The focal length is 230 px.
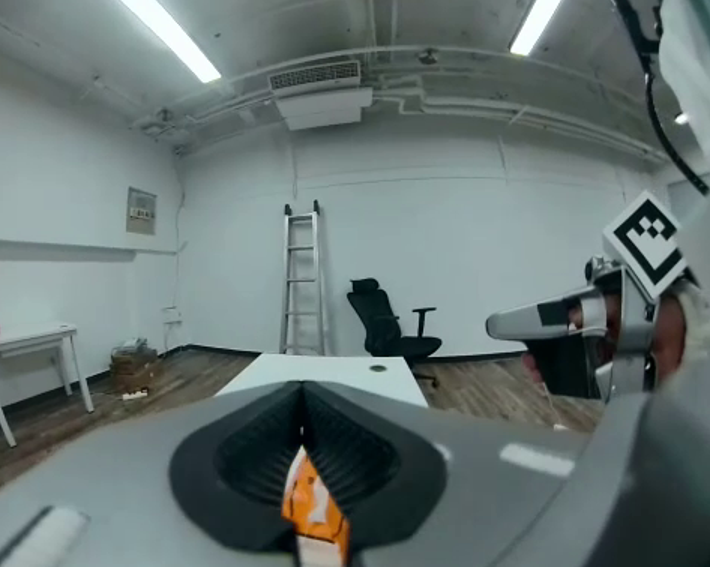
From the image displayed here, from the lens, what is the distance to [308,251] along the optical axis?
241.1 centimetres

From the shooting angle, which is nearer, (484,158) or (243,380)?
(243,380)

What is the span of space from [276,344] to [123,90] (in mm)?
3118

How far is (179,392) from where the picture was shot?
1520 millimetres

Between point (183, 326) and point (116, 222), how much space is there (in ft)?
5.118

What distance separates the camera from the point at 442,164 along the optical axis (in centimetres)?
238.7

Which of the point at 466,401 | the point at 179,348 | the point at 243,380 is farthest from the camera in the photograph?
the point at 179,348

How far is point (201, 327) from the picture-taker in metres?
2.437

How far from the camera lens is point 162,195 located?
2.047 m

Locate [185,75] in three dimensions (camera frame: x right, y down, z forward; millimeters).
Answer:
(-1499, -2051, 1304)

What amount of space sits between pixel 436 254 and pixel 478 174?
1.063m

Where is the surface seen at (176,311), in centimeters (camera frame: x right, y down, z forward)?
(-224.5, 38.6, 233.1)

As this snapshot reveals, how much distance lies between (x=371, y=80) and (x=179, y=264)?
3.100 meters

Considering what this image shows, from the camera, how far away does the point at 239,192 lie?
2.360 m

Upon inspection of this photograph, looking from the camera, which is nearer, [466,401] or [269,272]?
[466,401]

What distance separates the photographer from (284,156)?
235.0 cm

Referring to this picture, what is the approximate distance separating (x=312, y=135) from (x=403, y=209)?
134.3cm

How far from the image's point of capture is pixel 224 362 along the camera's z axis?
2274 mm

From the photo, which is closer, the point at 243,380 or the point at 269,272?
the point at 243,380

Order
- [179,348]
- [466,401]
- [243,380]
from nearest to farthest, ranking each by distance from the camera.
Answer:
[243,380] < [466,401] < [179,348]

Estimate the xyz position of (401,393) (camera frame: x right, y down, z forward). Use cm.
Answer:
(13.7, 30.3, 61.4)

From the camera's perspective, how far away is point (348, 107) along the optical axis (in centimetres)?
193.0

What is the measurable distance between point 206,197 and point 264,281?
1.366 meters
